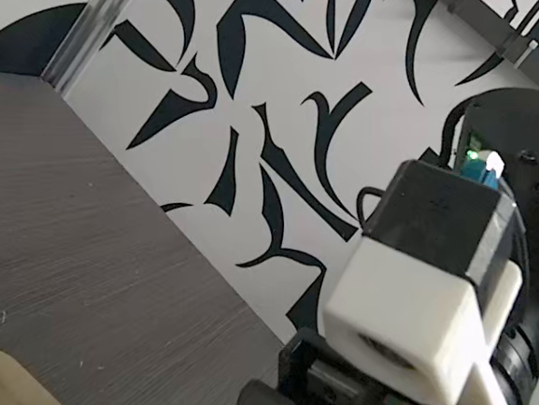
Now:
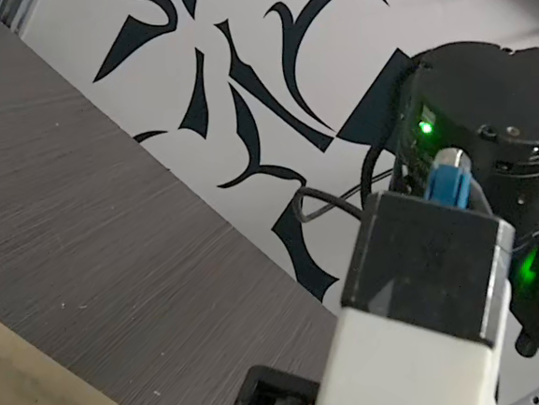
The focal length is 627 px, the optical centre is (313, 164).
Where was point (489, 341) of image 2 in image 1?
moved
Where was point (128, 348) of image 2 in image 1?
out of view
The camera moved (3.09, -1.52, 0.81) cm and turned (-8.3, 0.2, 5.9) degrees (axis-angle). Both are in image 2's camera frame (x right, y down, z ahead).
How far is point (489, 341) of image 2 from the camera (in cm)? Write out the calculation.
Match in image 1: it moved, so can't triangulate
Depth ≈ 10.8 cm
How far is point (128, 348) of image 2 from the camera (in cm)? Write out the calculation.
Match in image 1: out of view, so can't triangulate
Depth ≈ 54.5 cm
